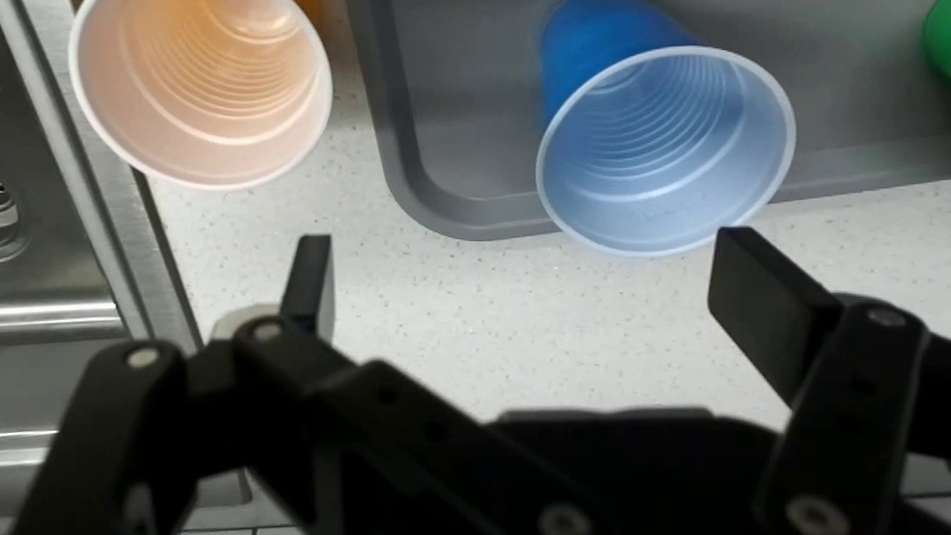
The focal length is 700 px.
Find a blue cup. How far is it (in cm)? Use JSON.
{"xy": [668, 138], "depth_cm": 32.1}
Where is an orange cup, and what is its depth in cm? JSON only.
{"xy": [202, 75], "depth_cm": 32.1}
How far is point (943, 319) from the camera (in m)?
0.466
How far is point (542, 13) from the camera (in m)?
0.353
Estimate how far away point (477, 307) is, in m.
0.467
